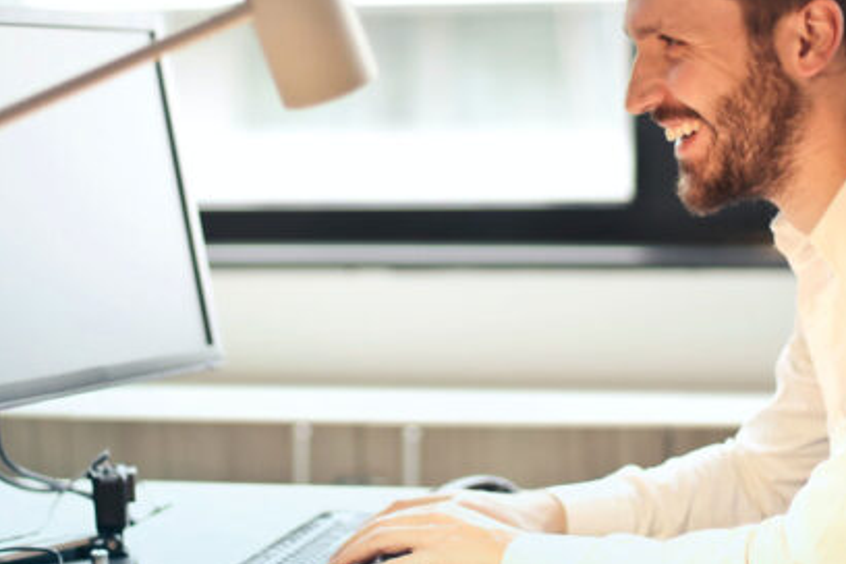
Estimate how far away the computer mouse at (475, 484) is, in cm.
172.1
